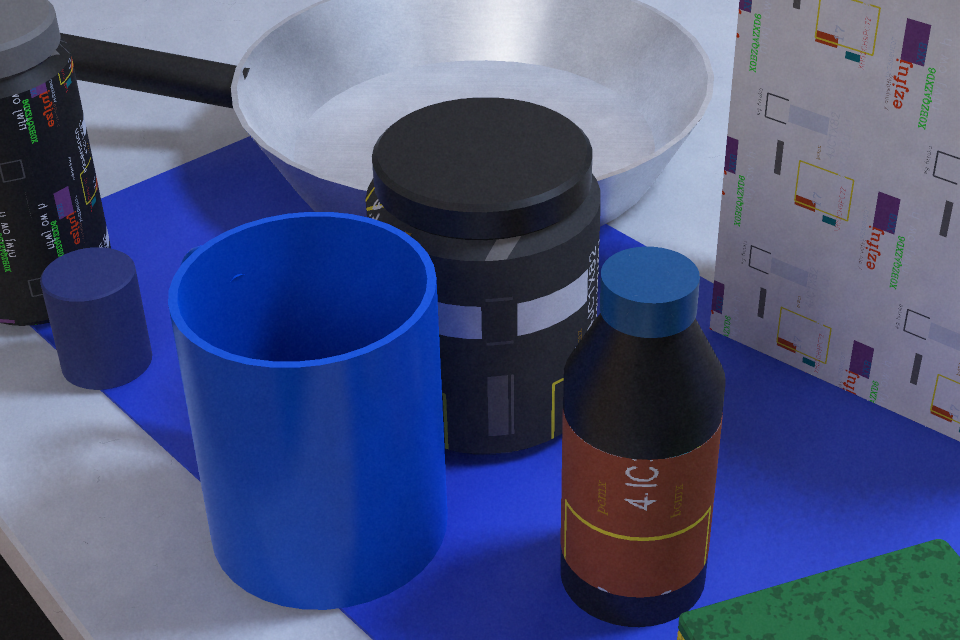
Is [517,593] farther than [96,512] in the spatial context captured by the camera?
No

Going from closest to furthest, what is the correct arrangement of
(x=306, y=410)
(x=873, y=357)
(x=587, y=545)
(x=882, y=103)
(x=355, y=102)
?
(x=306, y=410) < (x=587, y=545) < (x=882, y=103) < (x=873, y=357) < (x=355, y=102)

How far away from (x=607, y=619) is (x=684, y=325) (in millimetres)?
120

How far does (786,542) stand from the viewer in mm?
539

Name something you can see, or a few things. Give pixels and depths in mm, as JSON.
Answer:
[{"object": "mug", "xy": [318, 433], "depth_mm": 469}, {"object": "pan", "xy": [431, 56], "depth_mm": 837}]

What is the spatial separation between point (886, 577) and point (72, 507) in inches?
11.77

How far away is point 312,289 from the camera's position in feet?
1.768

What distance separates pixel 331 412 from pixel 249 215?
277 mm

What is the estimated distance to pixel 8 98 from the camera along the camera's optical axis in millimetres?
584

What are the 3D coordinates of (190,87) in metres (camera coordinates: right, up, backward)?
(-0.146, 0.117, -0.746)

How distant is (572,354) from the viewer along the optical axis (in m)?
0.476

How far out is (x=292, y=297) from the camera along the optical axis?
539mm

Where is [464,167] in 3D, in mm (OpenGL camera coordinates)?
(-6, 55, -529)

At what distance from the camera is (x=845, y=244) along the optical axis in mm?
570

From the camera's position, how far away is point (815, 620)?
18.40 inches

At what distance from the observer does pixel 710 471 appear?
0.480 metres

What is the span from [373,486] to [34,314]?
0.748ft

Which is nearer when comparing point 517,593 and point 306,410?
point 306,410
